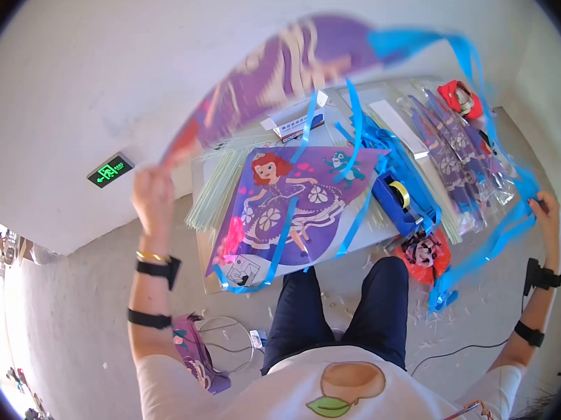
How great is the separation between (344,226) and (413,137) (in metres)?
0.53

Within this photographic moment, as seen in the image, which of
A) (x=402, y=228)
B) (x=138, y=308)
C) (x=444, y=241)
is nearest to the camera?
(x=138, y=308)

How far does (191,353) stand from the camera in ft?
2.07

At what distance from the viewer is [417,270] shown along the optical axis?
0.92 metres

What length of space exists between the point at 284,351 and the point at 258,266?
0.30m

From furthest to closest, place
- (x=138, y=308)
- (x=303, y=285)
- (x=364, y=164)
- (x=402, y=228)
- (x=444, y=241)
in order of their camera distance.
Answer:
1. (x=444, y=241)
2. (x=364, y=164)
3. (x=303, y=285)
4. (x=402, y=228)
5. (x=138, y=308)

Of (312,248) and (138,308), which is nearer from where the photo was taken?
(138,308)

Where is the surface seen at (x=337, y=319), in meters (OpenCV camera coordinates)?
(0.291, 0.557, 0.974)

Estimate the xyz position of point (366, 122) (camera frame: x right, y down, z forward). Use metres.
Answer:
(0.384, -0.395, 0.856)

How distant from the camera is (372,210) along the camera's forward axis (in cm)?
68.8

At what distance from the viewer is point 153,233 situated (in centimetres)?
34.3

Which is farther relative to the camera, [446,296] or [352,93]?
[446,296]

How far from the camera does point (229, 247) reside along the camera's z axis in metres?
0.67

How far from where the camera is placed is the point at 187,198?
1446 mm

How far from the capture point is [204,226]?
802 millimetres

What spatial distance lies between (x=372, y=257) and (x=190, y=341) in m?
0.97

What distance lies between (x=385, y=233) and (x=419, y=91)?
0.81m

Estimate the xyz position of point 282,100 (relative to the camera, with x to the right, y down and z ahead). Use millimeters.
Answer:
(2, -143, 258)

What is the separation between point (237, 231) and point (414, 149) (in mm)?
770

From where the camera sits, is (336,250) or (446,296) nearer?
(336,250)

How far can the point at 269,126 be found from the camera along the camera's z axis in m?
0.80

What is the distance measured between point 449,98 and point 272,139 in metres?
0.93

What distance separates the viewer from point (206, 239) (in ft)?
2.56
